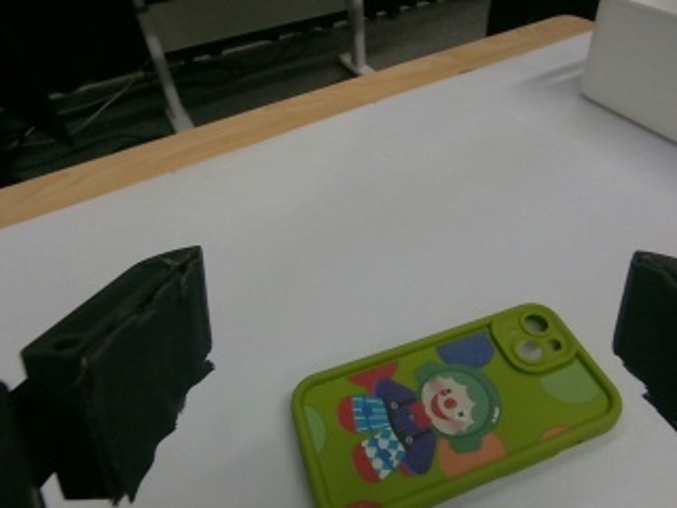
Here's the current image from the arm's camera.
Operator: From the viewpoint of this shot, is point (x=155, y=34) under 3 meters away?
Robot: Yes.
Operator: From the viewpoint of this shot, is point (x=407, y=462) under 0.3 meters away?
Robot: Yes.
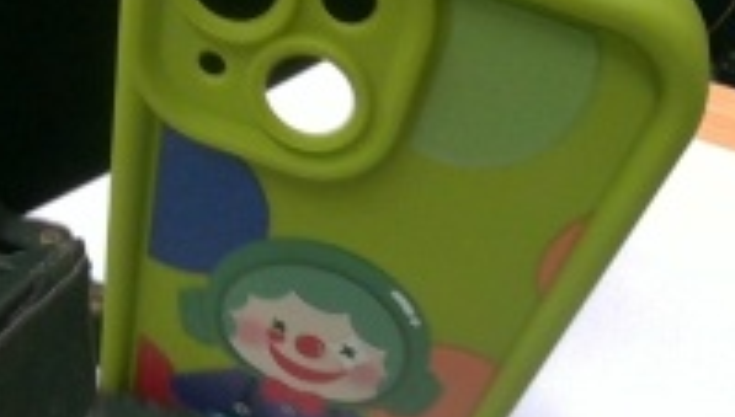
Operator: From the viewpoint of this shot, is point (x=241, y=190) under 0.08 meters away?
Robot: No.
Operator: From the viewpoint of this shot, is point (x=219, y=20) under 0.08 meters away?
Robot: No.
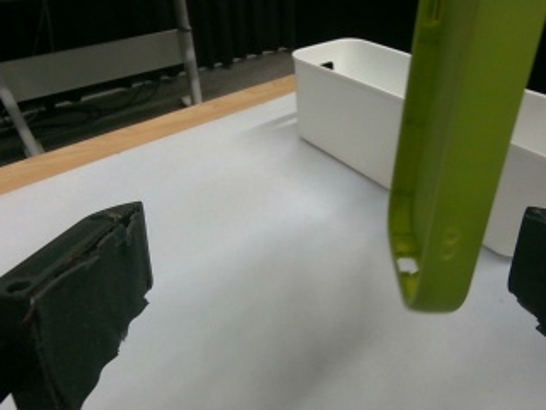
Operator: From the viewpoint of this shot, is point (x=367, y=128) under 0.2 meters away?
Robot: No.
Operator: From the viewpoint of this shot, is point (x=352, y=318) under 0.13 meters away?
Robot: No.
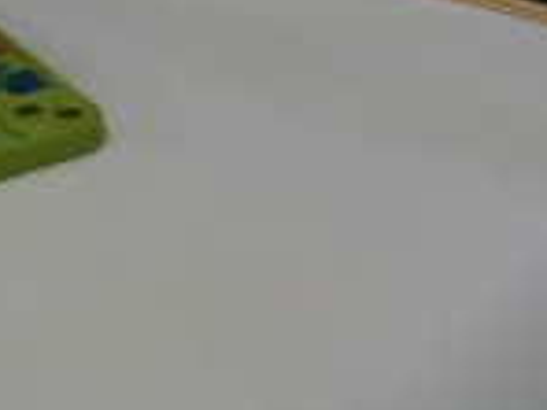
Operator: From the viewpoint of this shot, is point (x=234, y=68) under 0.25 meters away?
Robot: No.
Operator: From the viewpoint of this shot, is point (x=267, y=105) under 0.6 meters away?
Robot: Yes.
